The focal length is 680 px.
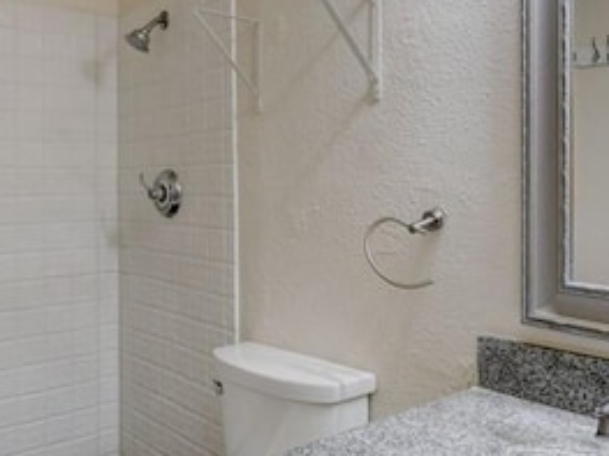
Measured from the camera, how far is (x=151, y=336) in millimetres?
2275

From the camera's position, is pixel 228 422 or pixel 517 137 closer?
pixel 517 137

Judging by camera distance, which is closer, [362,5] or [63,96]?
[362,5]

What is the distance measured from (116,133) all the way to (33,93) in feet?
1.06

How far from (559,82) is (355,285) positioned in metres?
0.63

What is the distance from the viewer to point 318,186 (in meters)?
1.63

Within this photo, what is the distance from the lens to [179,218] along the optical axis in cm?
211

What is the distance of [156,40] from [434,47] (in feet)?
3.80

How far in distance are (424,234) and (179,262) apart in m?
0.98

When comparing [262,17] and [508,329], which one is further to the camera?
[262,17]

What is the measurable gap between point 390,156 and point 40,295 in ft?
4.63

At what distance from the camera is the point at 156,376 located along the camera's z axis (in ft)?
7.42

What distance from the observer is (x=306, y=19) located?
5.39ft

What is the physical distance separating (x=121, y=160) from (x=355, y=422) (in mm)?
1365

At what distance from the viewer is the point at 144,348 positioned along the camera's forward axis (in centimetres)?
232

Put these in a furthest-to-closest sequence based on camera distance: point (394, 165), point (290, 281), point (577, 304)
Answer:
point (290, 281)
point (394, 165)
point (577, 304)

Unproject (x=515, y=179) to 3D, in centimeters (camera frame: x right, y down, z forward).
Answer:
(37, -9, 123)

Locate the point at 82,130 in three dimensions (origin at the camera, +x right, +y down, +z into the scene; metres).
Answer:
(-0.79, -0.35, 2.35)

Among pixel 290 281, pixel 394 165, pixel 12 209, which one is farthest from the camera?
pixel 12 209

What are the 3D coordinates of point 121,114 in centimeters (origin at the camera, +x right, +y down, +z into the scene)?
(-67, -41, 241)

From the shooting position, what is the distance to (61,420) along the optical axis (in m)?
2.34

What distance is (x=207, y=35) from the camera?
197 centimetres

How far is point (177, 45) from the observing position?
6.89 feet
